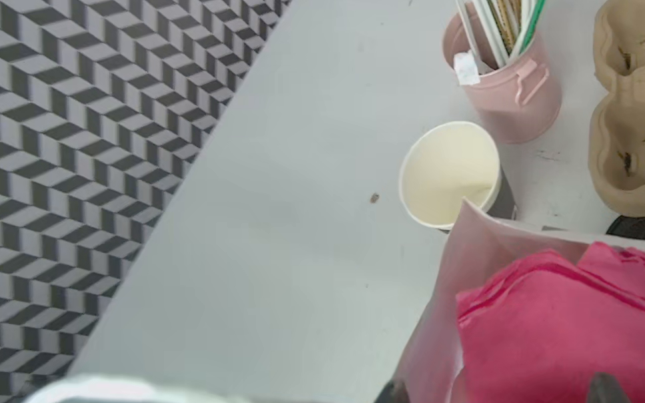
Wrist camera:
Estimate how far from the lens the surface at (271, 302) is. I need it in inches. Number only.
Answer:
22.1
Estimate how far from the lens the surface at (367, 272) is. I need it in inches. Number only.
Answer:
19.5
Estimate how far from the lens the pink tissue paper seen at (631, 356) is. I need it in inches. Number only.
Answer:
4.5
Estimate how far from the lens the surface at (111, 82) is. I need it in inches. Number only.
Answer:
27.3
